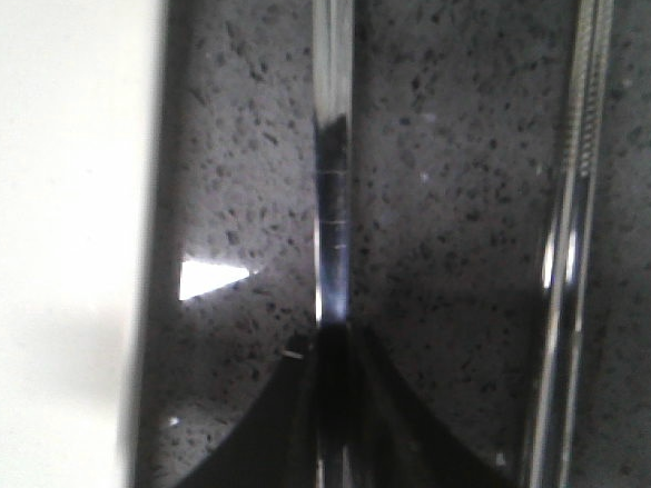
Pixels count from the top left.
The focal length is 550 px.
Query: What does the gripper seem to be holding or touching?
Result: Unclear; possibly the shiny, narrow central strip
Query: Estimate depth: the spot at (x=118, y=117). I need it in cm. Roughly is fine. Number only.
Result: 12
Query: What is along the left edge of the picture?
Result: It is a plain, bright white surface with a blurry edge, but it's not clear what it belongs to.
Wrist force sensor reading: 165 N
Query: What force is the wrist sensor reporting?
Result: 165 N
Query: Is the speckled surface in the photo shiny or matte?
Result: Shiny, with bright reflections
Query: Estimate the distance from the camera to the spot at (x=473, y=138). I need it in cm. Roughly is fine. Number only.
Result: 12
